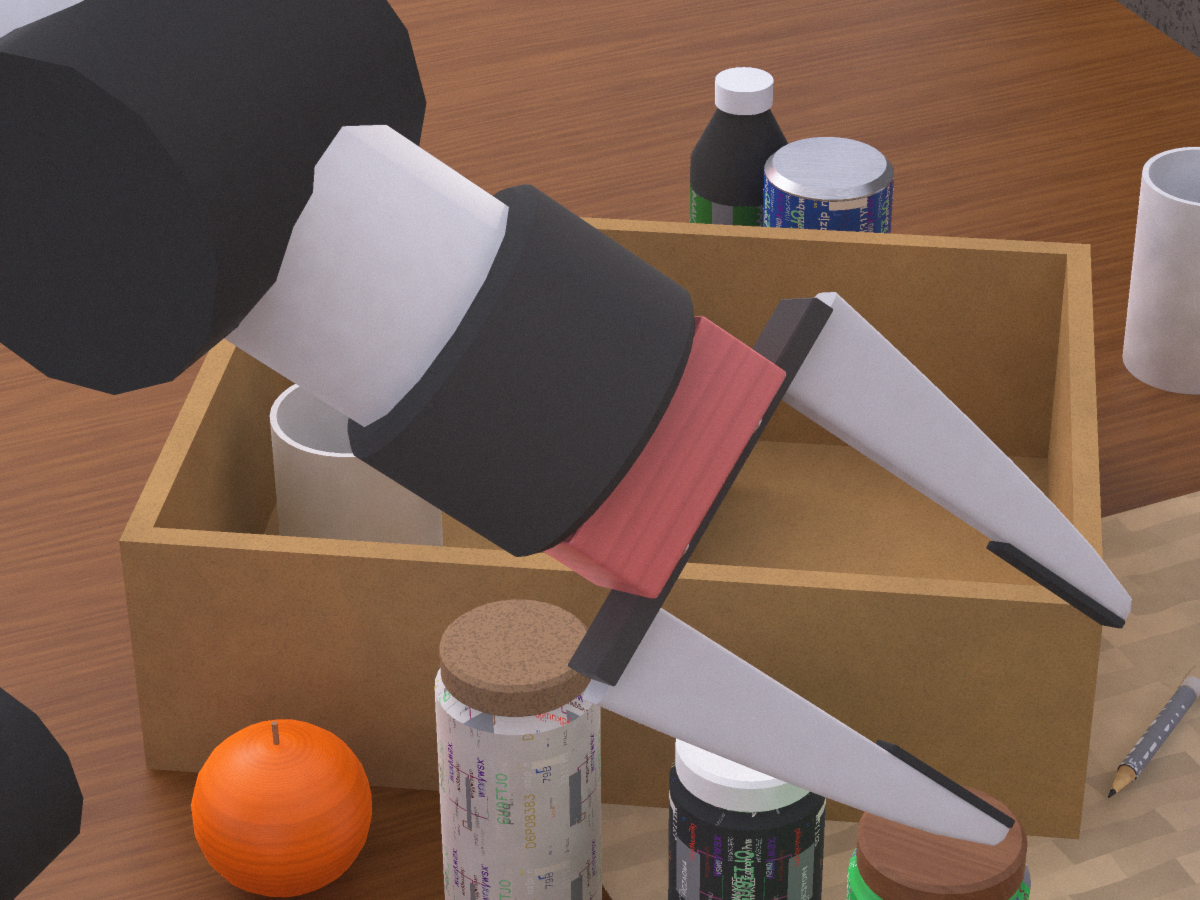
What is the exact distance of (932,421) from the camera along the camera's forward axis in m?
0.688

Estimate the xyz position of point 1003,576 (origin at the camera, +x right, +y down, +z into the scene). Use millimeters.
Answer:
(191, 60, 1338)

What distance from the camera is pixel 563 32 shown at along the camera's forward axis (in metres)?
1.868

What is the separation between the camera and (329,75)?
2.030 feet

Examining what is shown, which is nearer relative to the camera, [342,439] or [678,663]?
[678,663]

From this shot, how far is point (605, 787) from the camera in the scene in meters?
1.200

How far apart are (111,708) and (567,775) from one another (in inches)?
10.85

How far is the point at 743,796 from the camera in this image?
3.455 feet

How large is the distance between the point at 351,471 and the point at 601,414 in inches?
24.89

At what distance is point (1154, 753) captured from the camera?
48.17 inches

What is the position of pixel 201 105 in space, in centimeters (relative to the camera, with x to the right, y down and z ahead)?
(-8.3, -7.2, 58.8)

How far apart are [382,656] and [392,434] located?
21.86 inches

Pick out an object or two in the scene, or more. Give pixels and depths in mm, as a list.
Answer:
- jar [517, 757]: 1068 mm

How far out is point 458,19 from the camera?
1.887 meters

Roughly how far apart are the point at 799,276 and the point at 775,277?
12 mm

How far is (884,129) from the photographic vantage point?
5.721 feet

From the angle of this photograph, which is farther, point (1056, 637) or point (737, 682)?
point (1056, 637)
